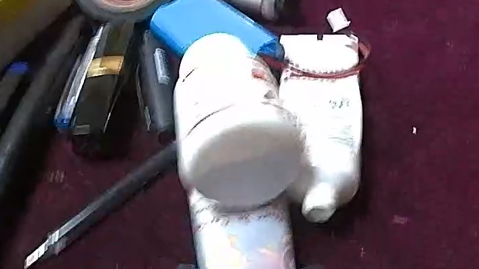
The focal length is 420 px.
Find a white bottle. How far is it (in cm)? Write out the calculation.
Location: (238, 143)
Endpoints: (175, 125), (294, 116)
Size in the image = sqrt((294 - 175)**2 + (125 - 116)**2) = 119 px
Actual size ~ 3.5 cm
Distance = focal length * actual size / size in the image = 420 * 3.5 / 119 = 12.4 cm
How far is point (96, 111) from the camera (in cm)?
16.1
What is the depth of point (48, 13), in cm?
22.1
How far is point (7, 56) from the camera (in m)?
0.204
